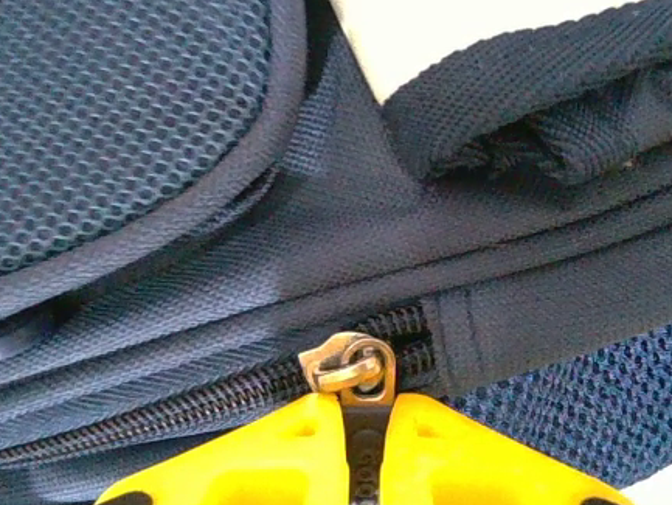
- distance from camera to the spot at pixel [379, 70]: 8.0 cm.
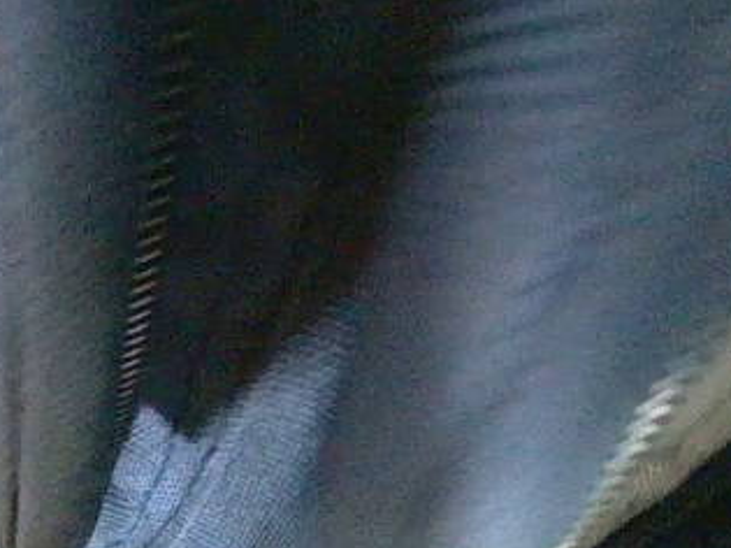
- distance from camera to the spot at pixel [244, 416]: 9.8 cm.
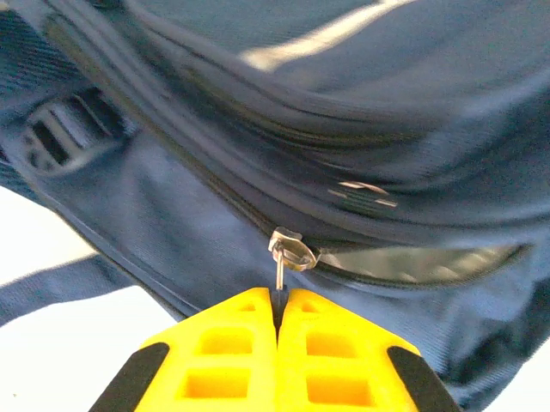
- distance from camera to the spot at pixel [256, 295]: 8.6 cm.
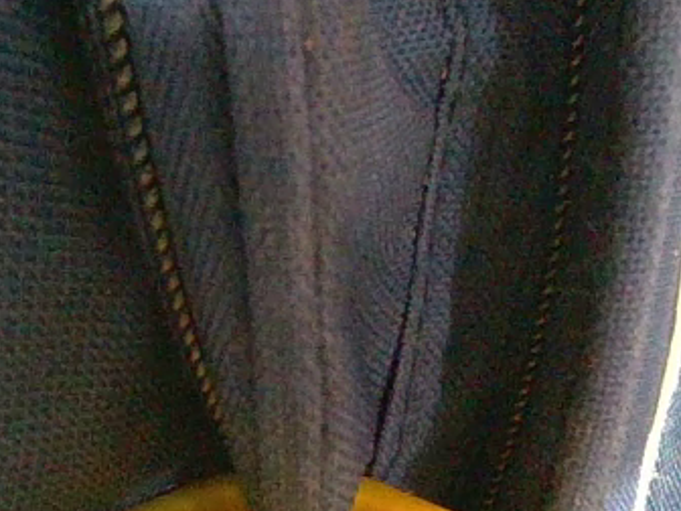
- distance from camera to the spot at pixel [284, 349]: 6.6 cm.
